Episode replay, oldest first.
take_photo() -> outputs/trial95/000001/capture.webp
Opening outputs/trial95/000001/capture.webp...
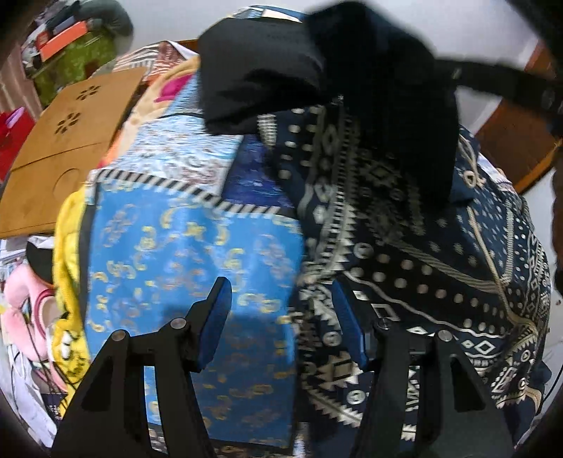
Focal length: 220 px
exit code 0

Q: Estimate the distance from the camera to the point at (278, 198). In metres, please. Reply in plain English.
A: Its depth is about 0.176 m.
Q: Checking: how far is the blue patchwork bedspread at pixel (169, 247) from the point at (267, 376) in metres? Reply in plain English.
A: Around 0.114 m.
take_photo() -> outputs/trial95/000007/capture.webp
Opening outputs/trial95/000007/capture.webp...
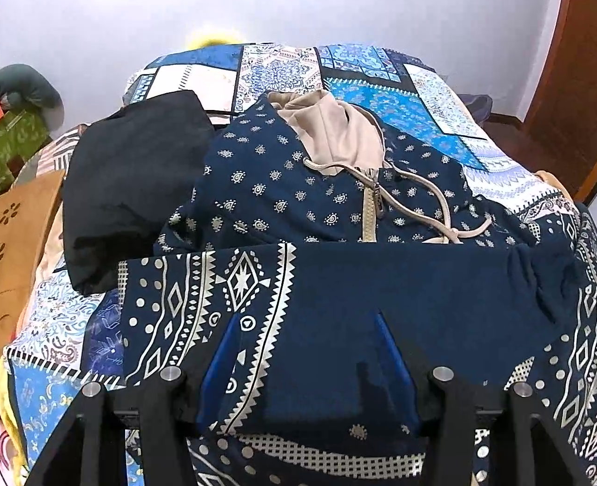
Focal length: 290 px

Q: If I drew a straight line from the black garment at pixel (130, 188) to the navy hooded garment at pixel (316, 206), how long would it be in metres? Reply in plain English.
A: I get 0.165 m.
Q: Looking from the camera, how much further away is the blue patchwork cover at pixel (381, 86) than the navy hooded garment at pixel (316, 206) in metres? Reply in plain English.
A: 0.273 m behind.
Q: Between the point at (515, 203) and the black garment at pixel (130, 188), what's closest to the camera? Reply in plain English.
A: The black garment at pixel (130, 188).
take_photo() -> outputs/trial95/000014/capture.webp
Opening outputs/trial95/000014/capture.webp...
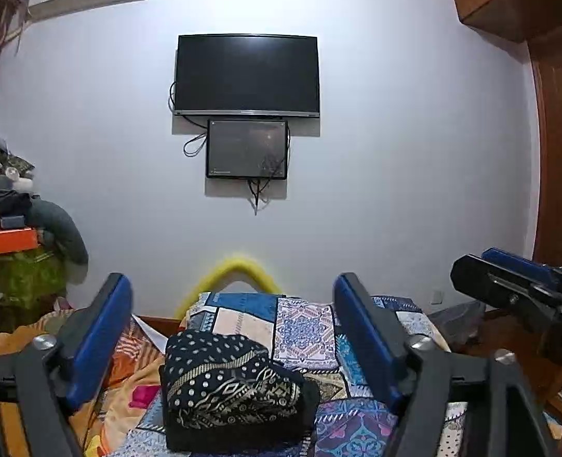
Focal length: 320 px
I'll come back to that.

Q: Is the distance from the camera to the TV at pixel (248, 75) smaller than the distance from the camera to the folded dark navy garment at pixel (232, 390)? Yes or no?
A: no
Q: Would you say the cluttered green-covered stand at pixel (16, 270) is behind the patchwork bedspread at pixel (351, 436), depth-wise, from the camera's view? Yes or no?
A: yes
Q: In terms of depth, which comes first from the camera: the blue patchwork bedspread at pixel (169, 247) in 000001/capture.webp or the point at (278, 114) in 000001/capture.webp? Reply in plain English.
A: I'd say the blue patchwork bedspread at pixel (169, 247) in 000001/capture.webp.
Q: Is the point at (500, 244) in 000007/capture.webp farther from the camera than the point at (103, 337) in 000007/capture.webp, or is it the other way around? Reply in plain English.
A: The point at (500, 244) in 000007/capture.webp, it's more distant.
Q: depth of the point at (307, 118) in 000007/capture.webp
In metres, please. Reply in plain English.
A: Depth: 0.288 m.
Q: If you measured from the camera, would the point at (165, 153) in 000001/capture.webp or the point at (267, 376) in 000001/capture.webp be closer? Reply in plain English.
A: The nearer one is the point at (267, 376) in 000001/capture.webp.
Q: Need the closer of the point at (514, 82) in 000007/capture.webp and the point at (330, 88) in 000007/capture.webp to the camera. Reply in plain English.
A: It looks like the point at (330, 88) in 000007/capture.webp is nearer.
